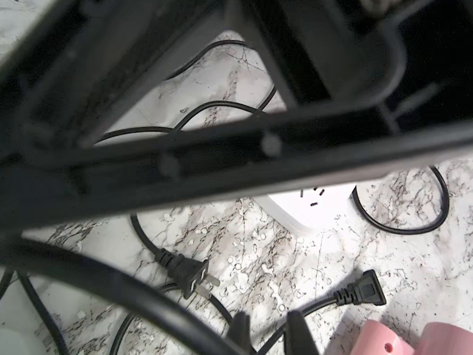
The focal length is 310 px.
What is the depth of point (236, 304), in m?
0.239
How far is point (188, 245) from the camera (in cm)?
25.0
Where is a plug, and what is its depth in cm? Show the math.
Pixel: (363, 291)
Edge pixels: (336, 303), (380, 285)
Size in the image = sqrt((380 - 336)**2 + (303 - 285)**2) = 48 px
Physical size ~ 4.0 cm
Distance from the camera = focal length * physical size / size in the image = 310 * 4.0 / 48 = 25.8 cm
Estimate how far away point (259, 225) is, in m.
0.272
